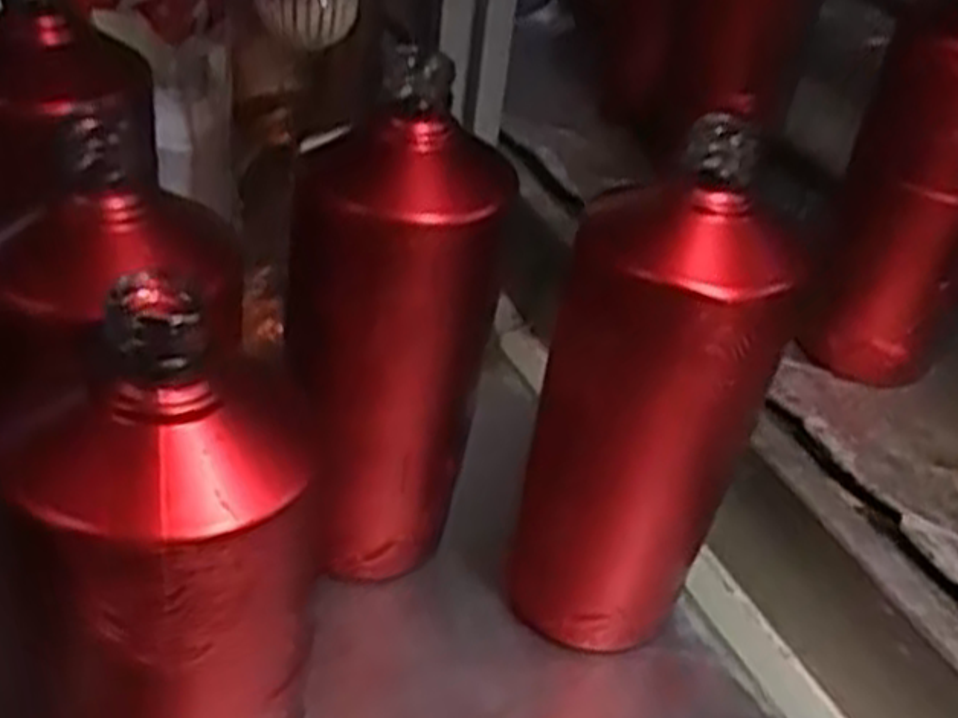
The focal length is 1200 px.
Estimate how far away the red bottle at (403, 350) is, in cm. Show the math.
Edge pixels: (433, 52), (350, 583)
Real size ≈ 22.5 cm
Size in pixels = √((433 - 350)² + (583 - 52)²) = 537 px
Depth = focal length × real size / size in pixels = 1200 × 22.5 / 537 = 50.3 cm
